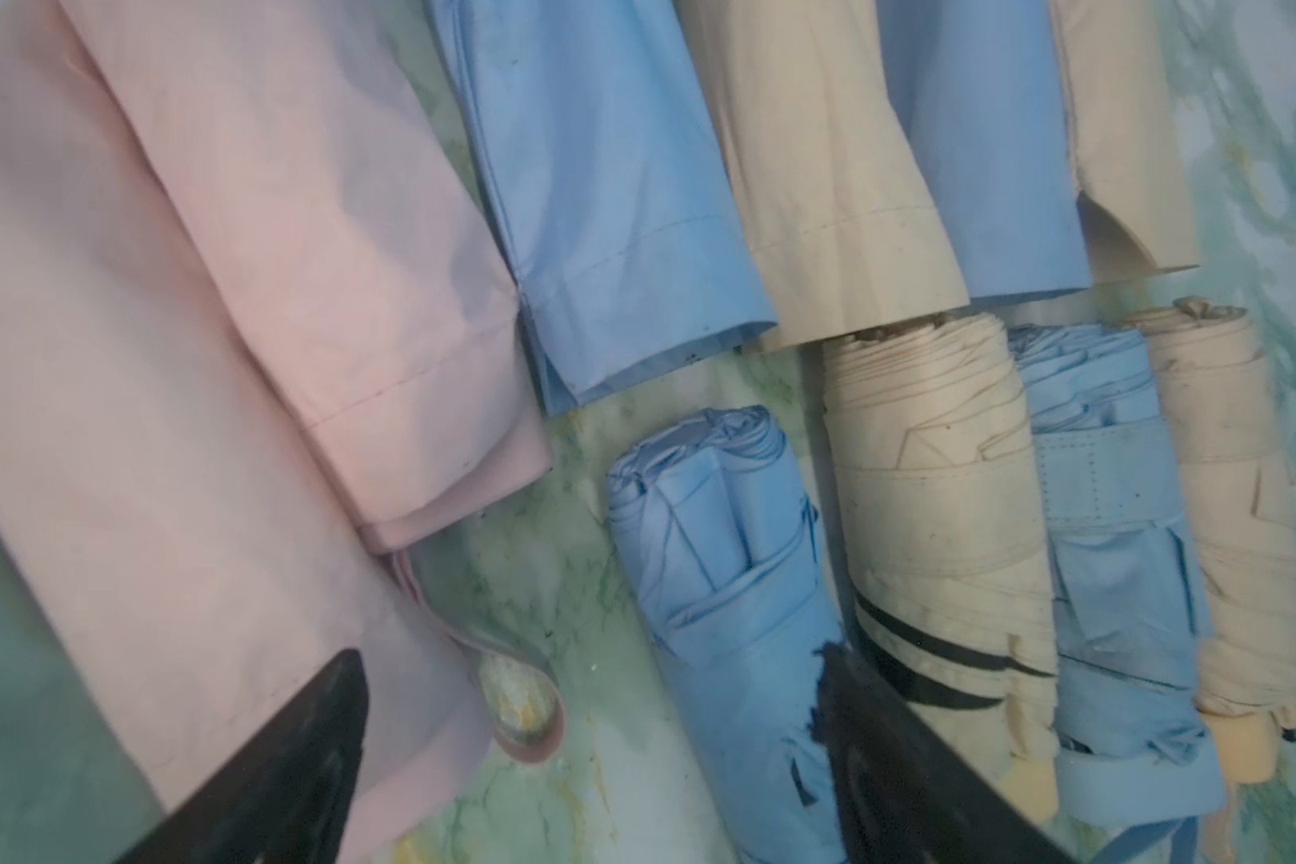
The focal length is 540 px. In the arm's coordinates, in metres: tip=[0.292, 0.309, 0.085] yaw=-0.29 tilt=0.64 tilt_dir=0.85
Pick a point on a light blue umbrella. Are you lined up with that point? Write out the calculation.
Light blue umbrella: at (717, 522)
Going straight down, the gripper lands at: (505, 578)
Gap right in the picture ~ 0.048 m
Gap up in the picture ~ 0.021 m
Picture right, in the arm's axes = (cos(yaw), sin(yaw)) = (cos(-0.29), sin(-0.29)) = (0.958, -0.286)
Picture up, in the arm's axes = (-sin(yaw), cos(yaw)) = (0.286, 0.958)
Move = gap right * picture right + gap up * picture up = 0.048 * (0.958, -0.286) + 0.021 * (0.286, 0.958) = (0.052, 0.006) m
Goal = tip + move = (0.292, 0.309) + (0.052, 0.006) = (0.344, 0.315) m
Length of the move = sqrt(0.052**2 + 0.006**2) = 0.052 m
Lined up (within 0.02 m)? 0.052 >= 0.02, so no
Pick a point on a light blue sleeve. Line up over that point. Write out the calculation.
Light blue sleeve: at (599, 162)
Going straight down, the gripper lands at: (505, 578)
Gap right in the picture ~ 0.013 m
Gap up in the picture ~ 0.104 m
Picture right, in the arm's axes = (cos(yaw), sin(yaw)) = (cos(-0.29), sin(-0.29)) = (0.958, -0.286)
Picture up, in the arm's axes = (-sin(yaw), cos(yaw)) = (0.286, 0.958)
Move = gap right * picture right + gap up * picture up = 0.013 * (0.958, -0.286) + 0.104 * (0.286, 0.958) = (0.042, 0.096) m
Goal = tip + move = (0.292, 0.309) + (0.042, 0.096) = (0.334, 0.405) m
Length of the move = sqrt(0.042**2 + 0.096**2) = 0.105 m
Already lined up (within 0.02 m)? 0.105 >= 0.02, so no
